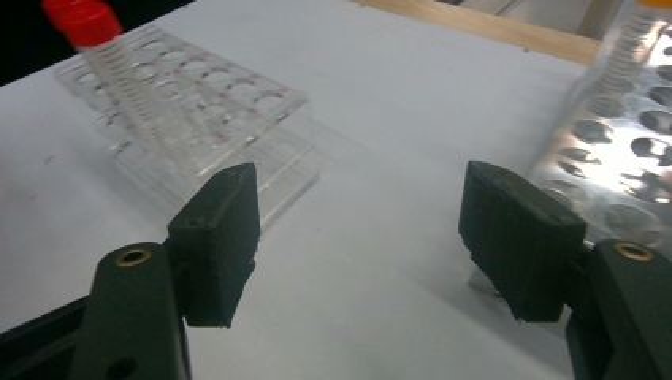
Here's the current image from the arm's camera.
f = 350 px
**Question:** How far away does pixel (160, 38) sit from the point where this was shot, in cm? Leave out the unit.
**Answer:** 25.0

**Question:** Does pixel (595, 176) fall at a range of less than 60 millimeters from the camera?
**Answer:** No

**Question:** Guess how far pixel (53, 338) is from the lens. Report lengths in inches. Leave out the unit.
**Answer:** 2.4

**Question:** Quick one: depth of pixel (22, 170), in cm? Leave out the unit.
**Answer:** 27.1

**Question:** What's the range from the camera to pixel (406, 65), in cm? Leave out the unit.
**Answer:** 33.4

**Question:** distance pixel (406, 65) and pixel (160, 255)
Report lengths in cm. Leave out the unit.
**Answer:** 31.5

